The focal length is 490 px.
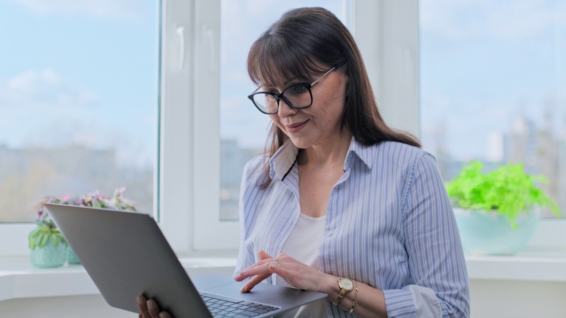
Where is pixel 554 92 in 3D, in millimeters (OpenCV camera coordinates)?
(1098, -271, 1964)

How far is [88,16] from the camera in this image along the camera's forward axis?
174 centimetres

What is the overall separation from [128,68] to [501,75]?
1467 millimetres

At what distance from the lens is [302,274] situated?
3.25ft

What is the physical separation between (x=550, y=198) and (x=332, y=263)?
4.27 feet

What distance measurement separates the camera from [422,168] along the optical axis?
110 centimetres

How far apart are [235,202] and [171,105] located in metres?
0.44

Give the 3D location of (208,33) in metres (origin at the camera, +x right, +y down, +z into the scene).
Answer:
(-0.28, -0.47, 1.80)

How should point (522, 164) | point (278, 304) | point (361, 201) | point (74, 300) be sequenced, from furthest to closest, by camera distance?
point (522, 164)
point (74, 300)
point (361, 201)
point (278, 304)

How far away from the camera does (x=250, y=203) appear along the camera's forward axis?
4.39ft

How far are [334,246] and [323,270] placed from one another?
0.06 metres

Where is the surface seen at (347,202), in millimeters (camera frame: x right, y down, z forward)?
(151, 102, 1134)

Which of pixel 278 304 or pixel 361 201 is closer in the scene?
pixel 278 304

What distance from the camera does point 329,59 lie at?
113 centimetres

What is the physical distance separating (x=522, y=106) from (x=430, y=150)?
0.41 metres

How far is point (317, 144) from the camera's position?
1290 mm

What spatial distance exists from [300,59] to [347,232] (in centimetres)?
41

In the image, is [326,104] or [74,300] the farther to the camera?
[74,300]

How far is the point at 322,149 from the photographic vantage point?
4.24 feet

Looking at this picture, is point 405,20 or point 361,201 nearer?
point 361,201

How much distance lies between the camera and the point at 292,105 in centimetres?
112

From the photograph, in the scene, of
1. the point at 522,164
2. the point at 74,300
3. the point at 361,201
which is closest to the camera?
the point at 361,201

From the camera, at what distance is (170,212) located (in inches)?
69.7
